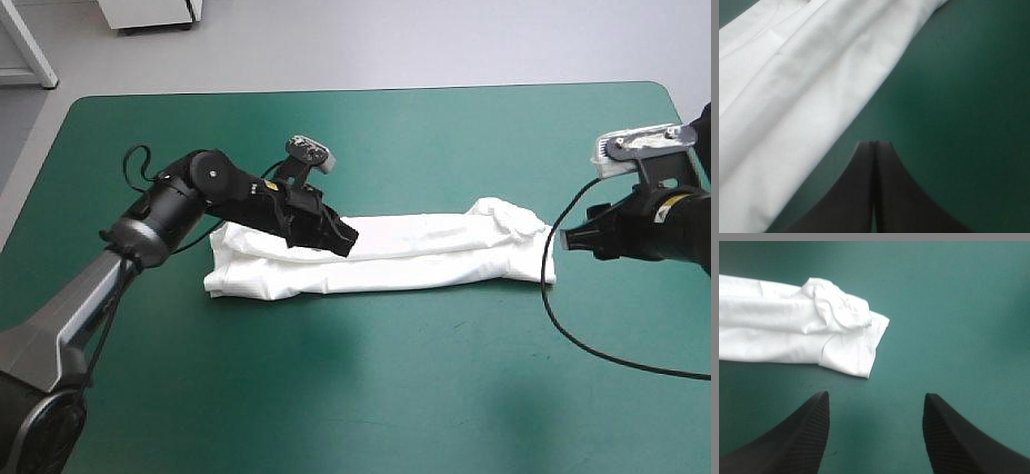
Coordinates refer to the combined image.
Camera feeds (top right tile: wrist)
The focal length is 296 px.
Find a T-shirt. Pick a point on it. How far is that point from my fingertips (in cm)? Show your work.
Where the fingertips would meet: at (877, 162), depth: about 12.0 cm
T-shirt: at (804, 75), depth: about 27.8 cm
Ahead = object depth - fingertip depth = 27.8 - 12.0 = 15.8 cm
Right of the fingertips: about -6.6 cm
Down from the fingertips: about -3.9 cm
Distance = sqrt(ahead^2 + right^2 + down^2) = sqrt(15.8^2 + (-6.6)^2 + (-3.9)^2) = 17.6 cm
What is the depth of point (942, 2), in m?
0.370
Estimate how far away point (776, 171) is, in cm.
24.3
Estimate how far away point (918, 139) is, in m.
0.304
